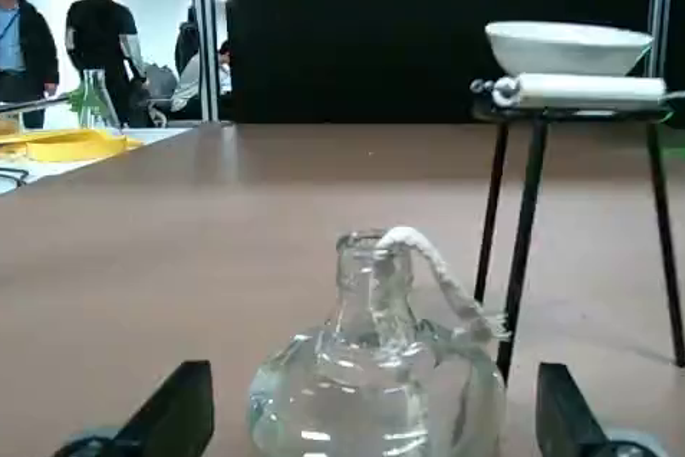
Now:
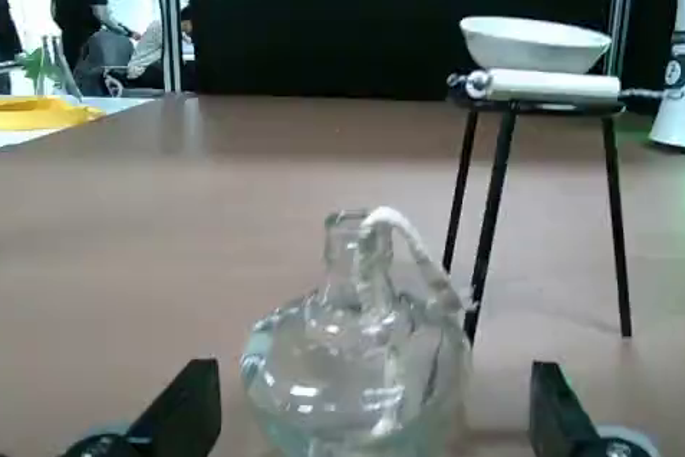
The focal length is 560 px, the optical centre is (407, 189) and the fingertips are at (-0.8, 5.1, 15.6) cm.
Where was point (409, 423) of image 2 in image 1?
out of view
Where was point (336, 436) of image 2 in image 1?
out of view
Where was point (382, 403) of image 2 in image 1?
[404, 448]
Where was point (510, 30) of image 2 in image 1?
[540, 33]
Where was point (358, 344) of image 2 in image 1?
[375, 380]
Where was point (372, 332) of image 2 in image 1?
[391, 367]
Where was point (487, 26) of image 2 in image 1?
[515, 30]
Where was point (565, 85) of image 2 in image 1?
[602, 89]
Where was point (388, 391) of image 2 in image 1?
[411, 434]
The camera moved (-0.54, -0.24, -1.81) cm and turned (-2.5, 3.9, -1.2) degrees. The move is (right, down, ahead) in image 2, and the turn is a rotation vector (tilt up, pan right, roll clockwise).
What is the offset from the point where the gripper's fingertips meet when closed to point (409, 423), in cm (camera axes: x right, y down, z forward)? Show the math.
Same point in image 1: out of view, so can't triangulate
Depth by eye ≈ 16.8 cm
Right of the camera = (x - centre x) · depth / focal length = (409 - 407) · 16.8 / 560 = 0.1 cm
Down from the camera = (y - centre y) · depth / focal length = (423 - 189) · 16.8 / 560 = 7.0 cm
From the fingertips = (right, down, depth) - fingertips = (0.1, 7.0, 16.8) - (-0.8, 5.1, 15.6) = (0.9, 1.9, 1.2) cm
Is that point where the fingertips would close? no
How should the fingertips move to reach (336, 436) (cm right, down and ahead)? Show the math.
Same point in image 1: out of view, so can't triangulate
Depth by eye ≈ 16.3 cm
Right of the camera = (x - centre x) · depth / focal length = (336 - 407) · 16.3 / 560 = -2.1 cm
Down from the camera = (y - centre y) · depth / focal length = (436 - 189) · 16.3 / 560 = 7.2 cm
From the fingertips = (right, down, depth) - fingertips = (-2.1, 7.2, 16.3) - (-0.8, 5.1, 15.6) = (-1.3, 2.1, 0.7) cm
Is that point where the fingertips would close? no
